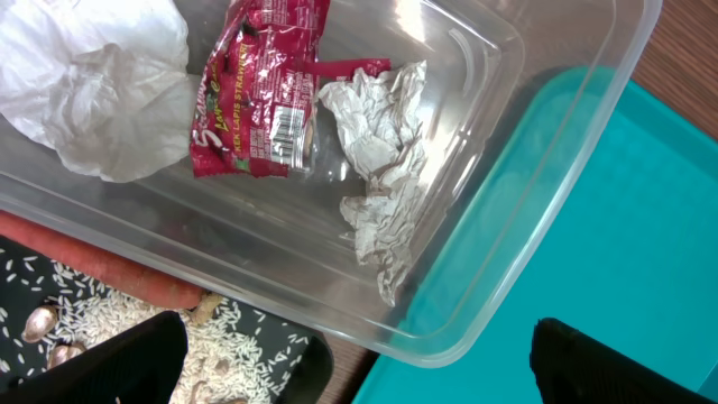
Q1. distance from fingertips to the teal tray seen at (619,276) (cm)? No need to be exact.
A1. 28 centimetres

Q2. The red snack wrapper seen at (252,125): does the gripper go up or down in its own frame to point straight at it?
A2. Up

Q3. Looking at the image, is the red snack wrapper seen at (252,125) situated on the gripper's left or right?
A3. Left

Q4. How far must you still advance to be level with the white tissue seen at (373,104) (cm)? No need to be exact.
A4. 14 centimetres

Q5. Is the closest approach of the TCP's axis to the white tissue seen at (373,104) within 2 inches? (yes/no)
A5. Yes

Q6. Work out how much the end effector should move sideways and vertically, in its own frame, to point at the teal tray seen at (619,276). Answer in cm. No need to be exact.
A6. 21 centimetres right, 11 centimetres down

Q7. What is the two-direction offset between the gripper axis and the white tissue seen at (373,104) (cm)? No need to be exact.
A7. 1 centimetre to the right and 3 centimetres up

